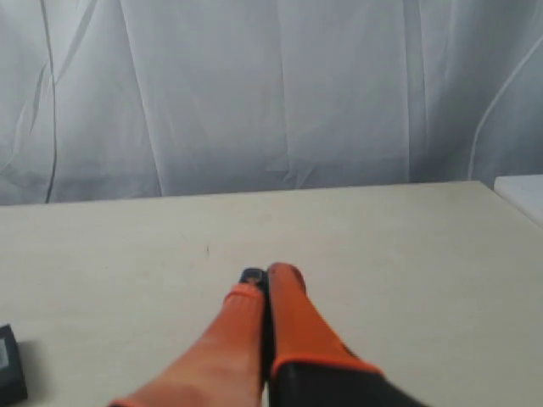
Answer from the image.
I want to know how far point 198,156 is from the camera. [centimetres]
74.6 centimetres, roughly.

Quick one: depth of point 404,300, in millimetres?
The camera is 434 millimetres from point 404,300.

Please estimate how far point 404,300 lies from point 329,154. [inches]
I'd say 14.1 inches.

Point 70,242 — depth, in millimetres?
Around 570 millimetres.

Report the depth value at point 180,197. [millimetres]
Around 682 millimetres.

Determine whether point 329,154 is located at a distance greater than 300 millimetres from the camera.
yep

